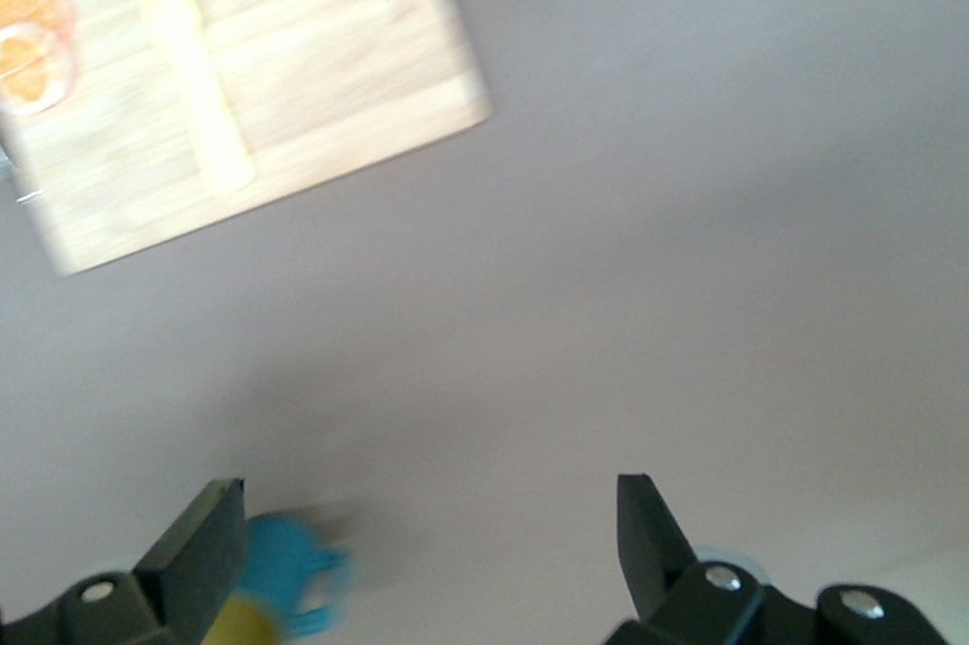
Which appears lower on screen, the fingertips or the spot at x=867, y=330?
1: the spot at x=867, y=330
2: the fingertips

2

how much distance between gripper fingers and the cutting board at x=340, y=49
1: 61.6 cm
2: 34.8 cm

2

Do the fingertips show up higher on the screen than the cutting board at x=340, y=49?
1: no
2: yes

1

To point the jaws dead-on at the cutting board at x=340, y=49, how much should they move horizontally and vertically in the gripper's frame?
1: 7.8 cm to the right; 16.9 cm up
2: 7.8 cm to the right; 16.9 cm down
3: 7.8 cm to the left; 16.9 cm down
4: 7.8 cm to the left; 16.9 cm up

4

